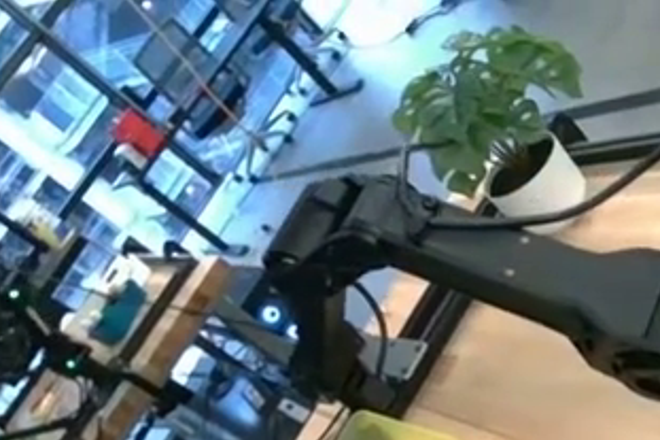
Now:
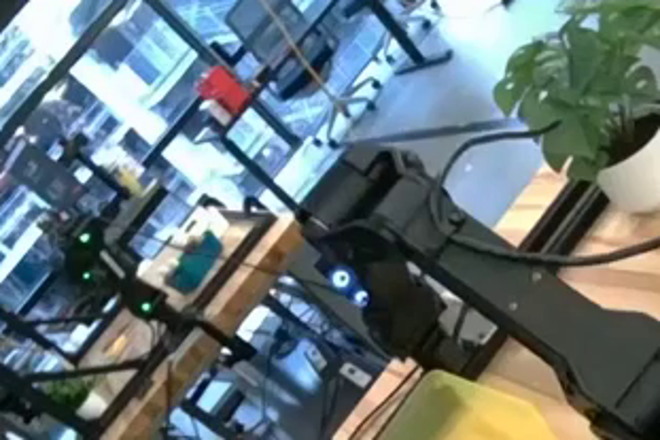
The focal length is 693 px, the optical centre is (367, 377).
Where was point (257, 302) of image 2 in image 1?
[187, 346]
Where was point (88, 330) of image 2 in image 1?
[14, 391]
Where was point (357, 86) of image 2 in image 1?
[273, 120]
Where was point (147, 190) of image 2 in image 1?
[65, 241]
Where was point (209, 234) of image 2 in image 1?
[130, 283]
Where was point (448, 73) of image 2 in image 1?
[361, 102]
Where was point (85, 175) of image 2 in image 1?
[0, 230]
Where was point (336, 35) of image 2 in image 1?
[247, 72]
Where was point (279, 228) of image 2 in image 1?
[201, 271]
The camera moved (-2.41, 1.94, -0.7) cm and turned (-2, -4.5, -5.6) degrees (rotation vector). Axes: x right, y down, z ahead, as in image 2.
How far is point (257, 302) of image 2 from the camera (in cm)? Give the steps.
In image 1: (187, 346)
Lens distortion: small
Corrected for the turn = (187, 346) rotated by (2, 4.5, 5.6) degrees = (249, 308)
Disparity in x = 249 - 257 = -8 px, too small to triangulate
Depth by eye ≈ 174.4 cm
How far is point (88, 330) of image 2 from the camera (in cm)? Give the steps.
In image 1: (14, 391)
Lens distortion: small
Corrected for the turn = (14, 391) rotated by (2, 4.5, 5.6) degrees = (81, 336)
Disparity in x = 81 - 88 = -7 px, too small to triangulate
Depth by eye ≈ 269.8 cm
